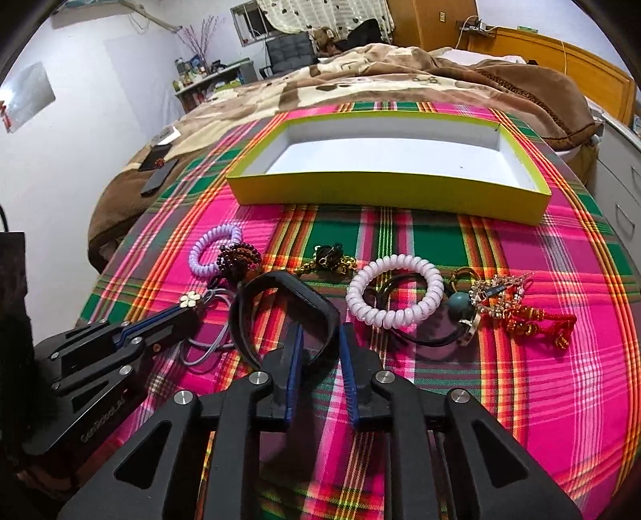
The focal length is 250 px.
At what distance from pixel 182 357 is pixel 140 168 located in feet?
2.524

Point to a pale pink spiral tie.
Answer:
(395,292)

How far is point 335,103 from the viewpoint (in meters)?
0.581

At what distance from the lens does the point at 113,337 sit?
0.379 feet

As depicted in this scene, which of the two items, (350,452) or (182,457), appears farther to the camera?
(350,452)

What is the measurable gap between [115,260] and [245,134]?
0.309 metres

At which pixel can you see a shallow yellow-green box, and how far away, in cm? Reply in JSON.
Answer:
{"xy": [393, 196], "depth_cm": 17.4}

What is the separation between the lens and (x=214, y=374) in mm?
130

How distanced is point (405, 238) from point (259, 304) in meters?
0.108

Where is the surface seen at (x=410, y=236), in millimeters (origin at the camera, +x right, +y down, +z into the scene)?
(63, -22, 163)

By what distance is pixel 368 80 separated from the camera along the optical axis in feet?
2.289

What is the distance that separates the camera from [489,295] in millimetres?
112

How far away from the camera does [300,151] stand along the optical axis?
28.0 centimetres

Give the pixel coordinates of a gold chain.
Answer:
(333, 258)

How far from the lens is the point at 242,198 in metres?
0.223

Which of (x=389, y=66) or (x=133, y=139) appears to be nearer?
(x=389, y=66)

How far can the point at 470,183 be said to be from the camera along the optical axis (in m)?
0.140

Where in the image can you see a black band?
(281,280)

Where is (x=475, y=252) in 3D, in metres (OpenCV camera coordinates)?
(0.106, -0.011, 0.142)

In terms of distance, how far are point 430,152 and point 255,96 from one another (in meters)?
0.944

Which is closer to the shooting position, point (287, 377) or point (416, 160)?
point (287, 377)
